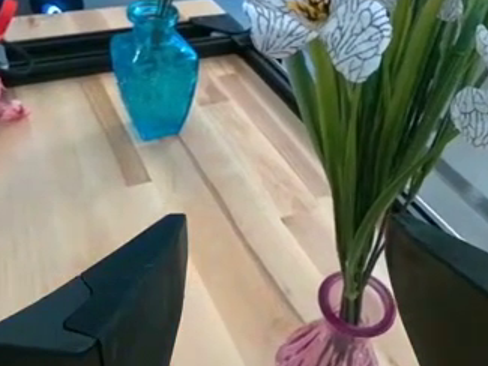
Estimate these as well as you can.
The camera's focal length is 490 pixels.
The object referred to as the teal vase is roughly 13 centimeters long.
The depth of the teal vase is 44 centimeters.
